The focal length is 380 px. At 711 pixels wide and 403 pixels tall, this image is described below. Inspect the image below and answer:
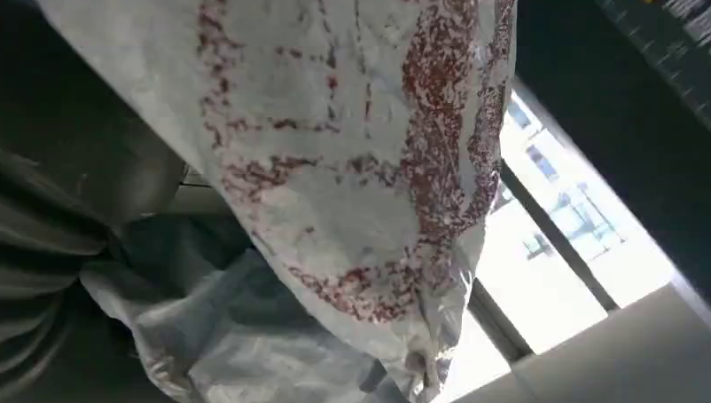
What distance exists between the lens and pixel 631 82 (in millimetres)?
196

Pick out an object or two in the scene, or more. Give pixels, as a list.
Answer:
- bag (348, 140)

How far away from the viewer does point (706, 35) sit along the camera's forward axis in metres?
0.183

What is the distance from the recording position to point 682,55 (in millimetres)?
187

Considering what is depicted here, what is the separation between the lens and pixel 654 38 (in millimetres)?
190

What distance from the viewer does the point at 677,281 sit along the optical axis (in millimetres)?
207

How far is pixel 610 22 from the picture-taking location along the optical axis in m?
0.195
